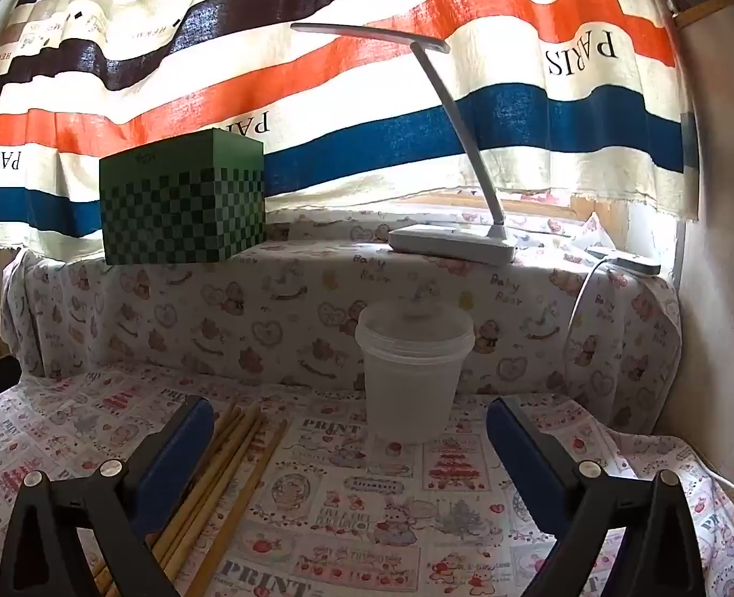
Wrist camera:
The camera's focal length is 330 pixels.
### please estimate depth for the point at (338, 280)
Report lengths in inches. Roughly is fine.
~12 in

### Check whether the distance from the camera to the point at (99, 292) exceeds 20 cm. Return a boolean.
true

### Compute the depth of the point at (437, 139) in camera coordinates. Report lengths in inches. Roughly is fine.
~14 in

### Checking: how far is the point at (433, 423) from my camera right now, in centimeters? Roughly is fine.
~26 cm

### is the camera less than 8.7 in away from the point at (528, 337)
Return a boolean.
false

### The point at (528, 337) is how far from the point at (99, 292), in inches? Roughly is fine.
~21 in

